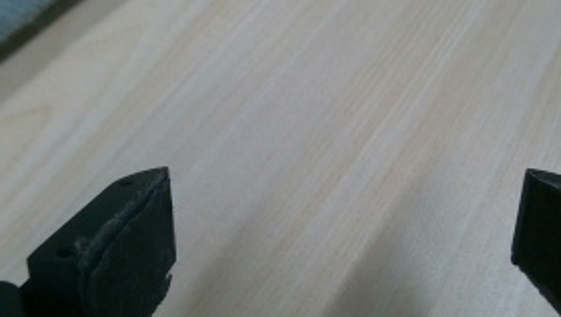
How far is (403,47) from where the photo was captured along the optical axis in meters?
0.16

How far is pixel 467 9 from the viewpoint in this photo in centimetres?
17.2

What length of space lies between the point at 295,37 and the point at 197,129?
5.1 centimetres

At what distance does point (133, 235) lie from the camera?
7.4 cm

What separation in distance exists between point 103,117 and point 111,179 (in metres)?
0.02

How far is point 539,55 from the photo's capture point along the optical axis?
0.539 feet

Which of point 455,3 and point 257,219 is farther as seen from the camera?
point 455,3

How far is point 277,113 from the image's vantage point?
0.479 ft

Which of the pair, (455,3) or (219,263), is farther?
(455,3)

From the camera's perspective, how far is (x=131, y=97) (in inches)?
5.73

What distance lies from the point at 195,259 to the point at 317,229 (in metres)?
0.04

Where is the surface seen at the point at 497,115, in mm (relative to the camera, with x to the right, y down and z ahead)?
(78, -15, 151)

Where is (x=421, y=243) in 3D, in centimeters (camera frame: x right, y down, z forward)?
(4.3, 2.6, 13.0)

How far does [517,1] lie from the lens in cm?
17.6

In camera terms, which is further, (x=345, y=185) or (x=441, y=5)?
(x=441, y=5)

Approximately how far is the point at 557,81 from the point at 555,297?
11.3cm

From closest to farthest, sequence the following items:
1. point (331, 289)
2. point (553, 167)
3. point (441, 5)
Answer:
point (331, 289)
point (553, 167)
point (441, 5)

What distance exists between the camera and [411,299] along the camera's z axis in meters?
0.12

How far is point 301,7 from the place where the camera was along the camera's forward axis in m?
0.17

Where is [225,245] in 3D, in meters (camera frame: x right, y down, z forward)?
(-0.016, 0.025, 0.126)

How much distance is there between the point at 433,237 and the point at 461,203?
0.052ft

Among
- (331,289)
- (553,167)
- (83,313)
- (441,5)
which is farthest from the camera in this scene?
(441,5)

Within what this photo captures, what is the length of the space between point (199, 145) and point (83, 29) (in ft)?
0.20
